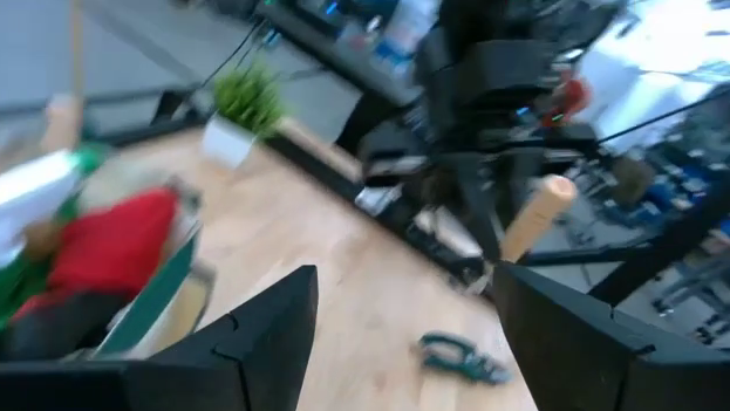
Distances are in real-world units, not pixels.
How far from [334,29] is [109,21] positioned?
8.447 ft

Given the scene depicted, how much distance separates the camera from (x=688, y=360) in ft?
0.179

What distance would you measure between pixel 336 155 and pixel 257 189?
27.5cm

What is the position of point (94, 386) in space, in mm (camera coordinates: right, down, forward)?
(-26, 17, 36)

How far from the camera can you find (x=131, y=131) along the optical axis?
50.9cm

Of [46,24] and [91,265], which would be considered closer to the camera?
[91,265]

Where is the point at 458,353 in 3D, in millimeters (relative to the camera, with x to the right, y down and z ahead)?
(129, 204, 518)

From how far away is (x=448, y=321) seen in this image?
574mm

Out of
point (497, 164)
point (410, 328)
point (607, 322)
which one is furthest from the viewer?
point (410, 328)

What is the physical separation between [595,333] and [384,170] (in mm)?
232

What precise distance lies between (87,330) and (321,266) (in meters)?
0.341

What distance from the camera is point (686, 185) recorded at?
433.0cm

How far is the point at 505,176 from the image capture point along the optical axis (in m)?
0.273

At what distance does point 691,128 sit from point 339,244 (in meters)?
5.410

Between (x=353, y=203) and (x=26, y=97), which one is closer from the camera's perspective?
(x=353, y=203)

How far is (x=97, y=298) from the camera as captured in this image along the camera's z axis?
0.215 metres

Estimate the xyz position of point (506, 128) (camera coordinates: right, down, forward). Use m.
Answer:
(0.106, -0.058, 0.283)

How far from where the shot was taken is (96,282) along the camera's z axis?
8.66 inches

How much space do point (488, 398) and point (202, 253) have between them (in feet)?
1.325

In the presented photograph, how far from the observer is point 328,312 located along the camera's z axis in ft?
1.519

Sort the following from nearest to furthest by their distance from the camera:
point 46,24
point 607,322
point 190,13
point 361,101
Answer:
point 607,322
point 361,101
point 46,24
point 190,13

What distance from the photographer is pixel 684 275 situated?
12.422 ft

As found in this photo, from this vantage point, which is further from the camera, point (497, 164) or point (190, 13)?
point (190, 13)
